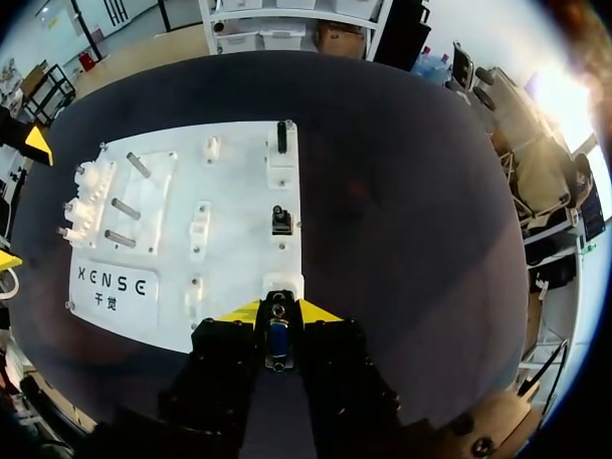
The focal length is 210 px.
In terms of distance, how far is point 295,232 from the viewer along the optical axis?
191mm

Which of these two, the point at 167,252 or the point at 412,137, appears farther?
the point at 412,137

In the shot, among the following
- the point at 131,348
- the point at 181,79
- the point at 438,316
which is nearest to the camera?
the point at 131,348

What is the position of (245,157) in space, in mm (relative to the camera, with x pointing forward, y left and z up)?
(210, 63, 77)

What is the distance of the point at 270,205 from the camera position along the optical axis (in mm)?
196

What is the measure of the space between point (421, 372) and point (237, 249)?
0.234 metres

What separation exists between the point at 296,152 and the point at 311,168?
0.104 feet

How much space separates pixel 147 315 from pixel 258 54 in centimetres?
43.7

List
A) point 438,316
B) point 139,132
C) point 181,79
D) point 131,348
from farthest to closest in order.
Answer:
point 181,79 → point 139,132 → point 438,316 → point 131,348

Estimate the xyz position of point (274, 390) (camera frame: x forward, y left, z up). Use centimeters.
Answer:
(15.1, 2.5, -14.6)

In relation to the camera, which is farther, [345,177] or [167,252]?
[345,177]

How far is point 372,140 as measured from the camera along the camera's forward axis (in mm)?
243

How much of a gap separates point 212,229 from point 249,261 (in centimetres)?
4.7

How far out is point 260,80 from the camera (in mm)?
259

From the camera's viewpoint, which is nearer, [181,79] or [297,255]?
[297,255]

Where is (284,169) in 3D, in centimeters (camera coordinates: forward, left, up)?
(18.9, 1.9, 5.5)

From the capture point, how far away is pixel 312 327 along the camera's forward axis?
2.97 inches

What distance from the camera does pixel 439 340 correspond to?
17.9 cm

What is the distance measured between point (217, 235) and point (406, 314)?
0.656 feet

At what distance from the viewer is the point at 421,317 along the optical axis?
0.186m

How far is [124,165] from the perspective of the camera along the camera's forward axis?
0.190 metres

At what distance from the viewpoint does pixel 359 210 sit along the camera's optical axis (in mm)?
212

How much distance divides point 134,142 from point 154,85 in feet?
0.503
